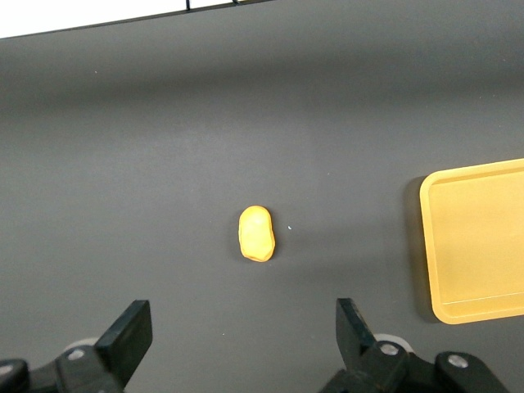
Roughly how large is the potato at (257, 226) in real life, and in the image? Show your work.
Physical span ≈ 9.2 cm
Endpoints: (257, 205), (257, 261)
Span in pixels = 261 - 205 = 56 px
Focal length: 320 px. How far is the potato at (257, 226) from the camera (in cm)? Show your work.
Distance = focal length × physical span / span in pixels = 320 × 9.2 / 56 = 52.6 cm
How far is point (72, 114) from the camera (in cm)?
54.7
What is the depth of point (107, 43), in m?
0.54
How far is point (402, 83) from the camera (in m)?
0.54
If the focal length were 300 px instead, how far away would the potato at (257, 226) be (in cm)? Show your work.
Distance = focal length × physical span / span in pixels = 300 × 9.2 / 56 = 49.3 cm
